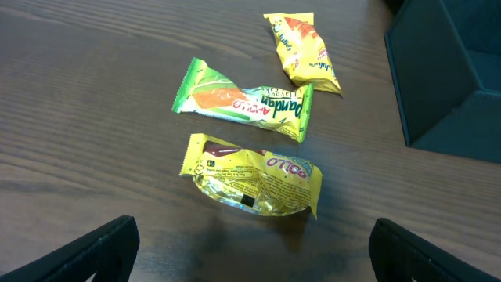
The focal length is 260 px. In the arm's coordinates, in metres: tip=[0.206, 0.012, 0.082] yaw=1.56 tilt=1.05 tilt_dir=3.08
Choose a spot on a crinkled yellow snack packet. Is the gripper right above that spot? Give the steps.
Crinkled yellow snack packet: at (307, 65)
Where the gripper would land: (236, 266)
Offset right in the image ≈ 0.062 m
Offset up in the image ≈ 0.181 m
Image right, in the arm's axes = (cos(yaw), sin(yaw)) = (cos(1.56), sin(1.56)) = (0.011, 1.000)
Image up, in the arm's axes = (-sin(yaw), cos(yaw)) = (-1.000, 0.011)
Move = offset right * image right + offset up * image up = 0.062 * (0.011, 1.000) + 0.181 * (-1.000, 0.011) = (-0.180, 0.064) m
New position = tip + move = (0.206, 0.012) + (-0.180, 0.064) = (0.026, 0.076) m
Length of the move = sqrt((-0.180)^2 + 0.064^2) = 0.191 m
Lined up (within 0.02 m)? 0.191 >= 0.02, so no
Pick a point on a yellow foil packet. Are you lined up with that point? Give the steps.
Yellow foil packet: at (264, 182)
Where the gripper would land: (236, 266)
Offset right in the image ≈ 0.017 m
Offset up in the image ≈ 0.053 m
Image right, in the arm's axes = (cos(yaw), sin(yaw)) = (cos(1.56), sin(1.56)) = (0.011, 1.000)
Image up, in the arm's axes = (-sin(yaw), cos(yaw)) = (-1.000, 0.011)
Move = offset right * image right + offset up * image up = 0.017 * (0.011, 1.000) + 0.053 * (-1.000, 0.011) = (-0.053, 0.018) m
New position = tip + move = (0.206, 0.012) + (-0.053, 0.018) = (0.153, 0.030) m
Length of the move = sqrt((-0.053)^2 + 0.018^2) = 0.056 m
Lined up (within 0.02 m)? 0.056 >= 0.02, so no
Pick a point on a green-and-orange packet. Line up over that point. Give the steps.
Green-and-orange packet: at (270, 108)
Where the gripper would land: (236, 266)
Offset right in the image ≈ 0.024 m
Offset up in the image ≈ 0.123 m
Image right, in the arm's axes = (cos(yaw), sin(yaw)) = (cos(1.56), sin(1.56)) = (0.011, 1.000)
Image up, in the arm's axes = (-sin(yaw), cos(yaw)) = (-1.000, 0.011)
Move = offset right * image right + offset up * image up = 0.024 * (0.011, 1.000) + 0.123 * (-1.000, 0.011) = (-0.123, 0.025) m
New position = tip + move = (0.206, 0.012) + (-0.123, 0.025) = (0.083, 0.037) m
Length of the move = sqrt((-0.123)^2 + 0.025^2) = 0.126 m
Lined up before moving (within 0.02 m)? 0.126 >= 0.02, so no
